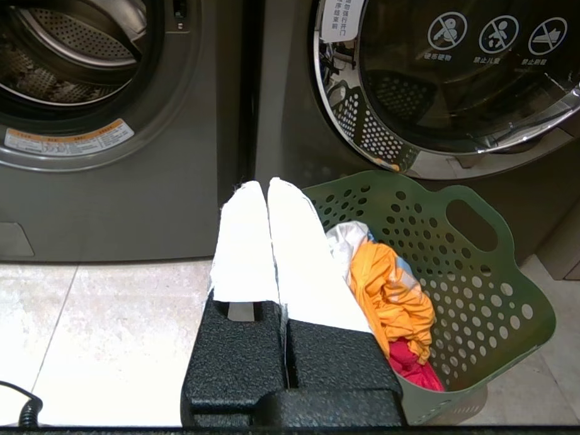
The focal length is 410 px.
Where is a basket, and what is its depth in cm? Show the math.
Pixel: (470, 277)
Opposite edges: (392, 173), (488, 380)
Size in pixels = √((488 − 392)² + (380 − 173)²) = 228 px
Actual size ≈ 37.2 cm
Depth = focal length × actual size / size in pixels = 410 × 37.2 / 228 = 66.9 cm
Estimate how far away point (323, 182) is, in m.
0.779
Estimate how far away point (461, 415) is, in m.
0.741
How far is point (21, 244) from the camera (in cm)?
87.1
